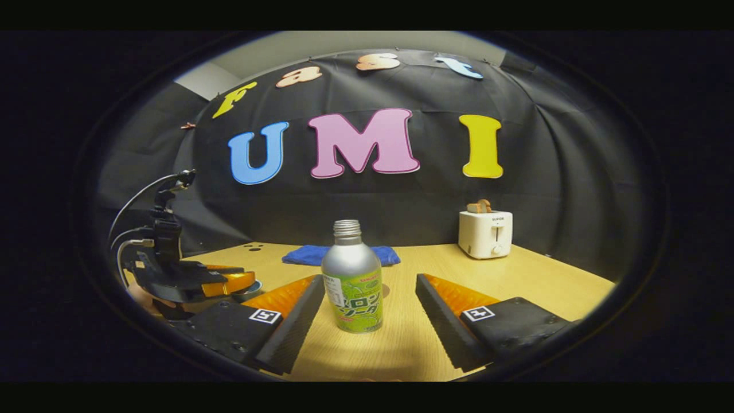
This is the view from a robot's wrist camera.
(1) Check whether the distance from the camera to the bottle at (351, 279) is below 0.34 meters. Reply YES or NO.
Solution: YES
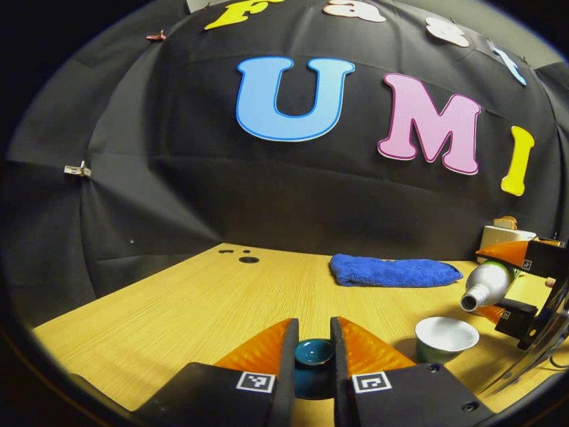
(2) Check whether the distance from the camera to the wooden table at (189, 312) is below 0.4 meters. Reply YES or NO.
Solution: YES
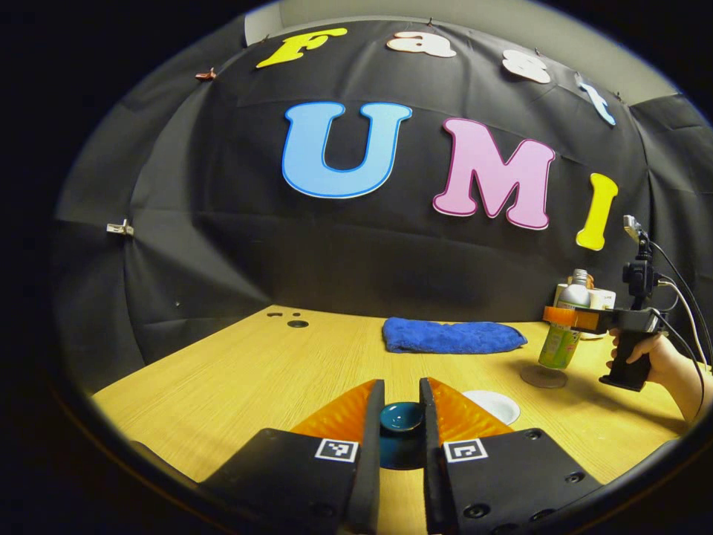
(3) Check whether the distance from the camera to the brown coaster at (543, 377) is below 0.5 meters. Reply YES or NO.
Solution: YES
